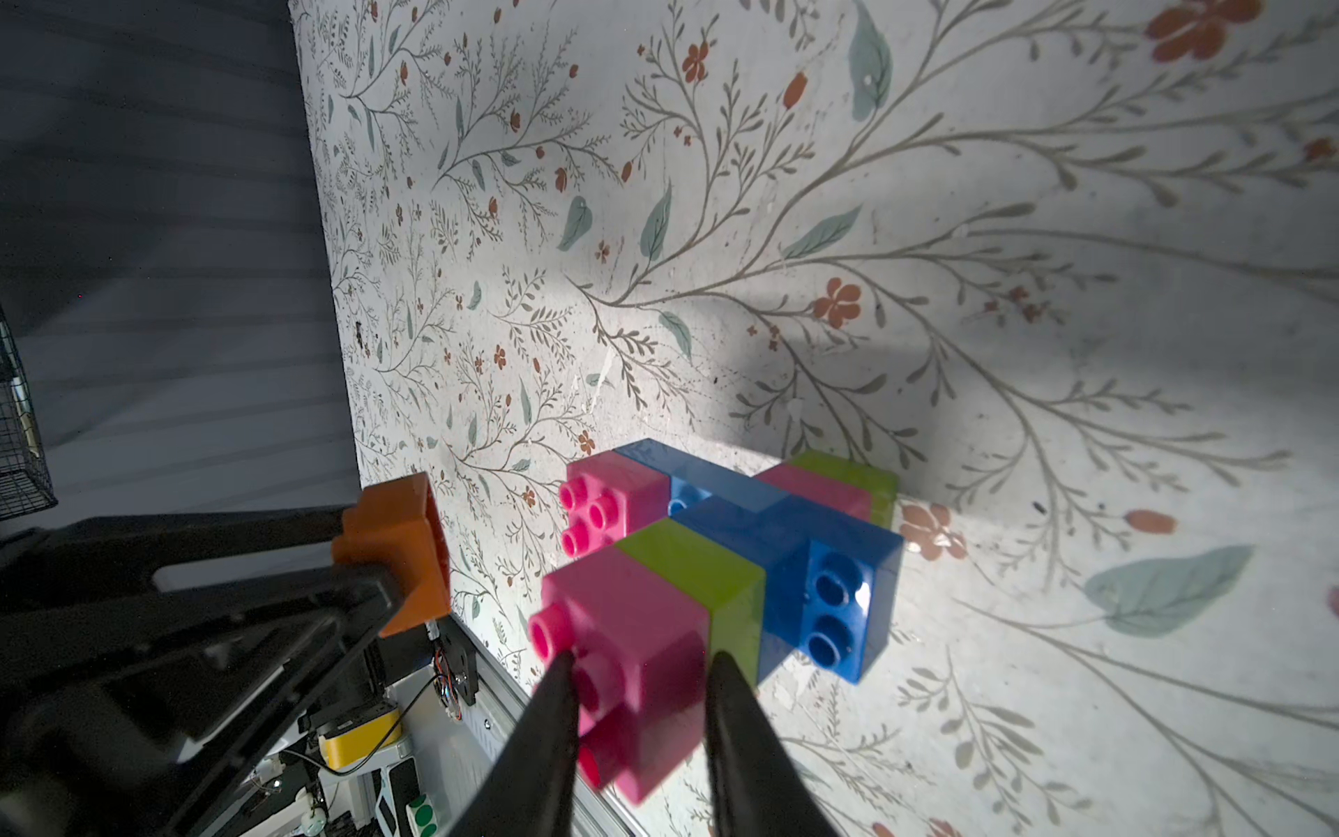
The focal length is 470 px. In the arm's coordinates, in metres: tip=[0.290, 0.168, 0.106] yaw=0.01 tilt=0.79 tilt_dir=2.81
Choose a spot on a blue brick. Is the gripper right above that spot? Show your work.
Blue brick: at (699, 480)
Where the gripper would land: (653, 677)
Error right in the image ≈ -0.028 m (measured parallel to the ground, though from here the point appears right of the landing spot)
Error up in the image ≈ 0.018 m
Image right, in the arm's axes = (cos(yaw), sin(yaw)) = (cos(0.01), sin(0.01)) = (1.000, 0.010)
Image up, in the arm's axes = (-sin(yaw), cos(yaw)) = (-0.010, 1.000)
Move = error right * image right + error up * image up = -0.028 * (1.000, 0.010) + 0.018 * (-0.010, 1.000) = (-0.028, 0.018) m
Goal = tip + move = (0.290, 0.168) + (-0.028, 0.018) = (0.262, 0.186) m
Length of the move = sqrt((-0.028)^2 + 0.018^2) = 0.033 m
Lined up (within 0.02 m)? 0.033 >= 0.02, so no
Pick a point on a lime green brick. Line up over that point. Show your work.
Lime green brick: at (858, 475)
Where the gripper would land: (653, 677)
Error right in the image ≈ 0.004 m
Error up in the image ≈ 0.017 m
Image right, in the arm's axes = (cos(yaw), sin(yaw)) = (cos(0.01), sin(0.01)) = (1.000, 0.010)
Image up, in the arm's axes = (-sin(yaw), cos(yaw)) = (-0.010, 1.000)
Move = error right * image right + error up * image up = 0.004 * (1.000, 0.010) + 0.017 * (-0.010, 1.000) = (0.004, 0.017) m
Goal = tip + move = (0.290, 0.168) + (0.004, 0.017) = (0.294, 0.185) m
Length of the move = sqrt(0.004^2 + 0.017^2) = 0.017 m
Lined up before the move (within 0.02 m)? 0.017 < 0.02, so yes
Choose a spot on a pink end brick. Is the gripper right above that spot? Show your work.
Pink end brick: at (611, 495)
Where the gripper would land: (653, 677)
Error right in the image ≈ -0.046 m
Error up in the image ≈ 0.014 m
Image right, in the arm's axes = (cos(yaw), sin(yaw)) = (cos(0.01), sin(0.01)) = (1.000, 0.010)
Image up, in the arm's axes = (-sin(yaw), cos(yaw)) = (-0.010, 1.000)
Move = error right * image right + error up * image up = -0.046 * (1.000, 0.010) + 0.014 * (-0.010, 1.000) = (-0.046, 0.014) m
Goal = tip + move = (0.290, 0.168) + (-0.046, 0.014) = (0.244, 0.182) m
Length of the move = sqrt((-0.046)^2 + 0.014^2) = 0.048 m
Lined up (within 0.02 m)? 0.048 >= 0.02, so no
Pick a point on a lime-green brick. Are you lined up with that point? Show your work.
Lime-green brick: at (722, 579)
Where the gripper would land: (653, 677)
Error right in the image ≈ 0.004 m
Error up in the image ≈ 0.015 m
Image right, in the arm's axes = (cos(yaw), sin(yaw)) = (cos(0.01), sin(0.01)) = (1.000, 0.010)
Image up, in the arm's axes = (-sin(yaw), cos(yaw)) = (-0.010, 1.000)
Move = error right * image right + error up * image up = 0.004 * (1.000, 0.010) + 0.015 * (-0.010, 1.000) = (0.004, 0.015) m
Goal = tip + move = (0.290, 0.168) + (0.004, 0.015) = (0.294, 0.183) m
Length of the move = sqrt(0.004^2 + 0.015^2) = 0.016 m
Lined up (within 0.02 m)? 0.016 < 0.02, so yes
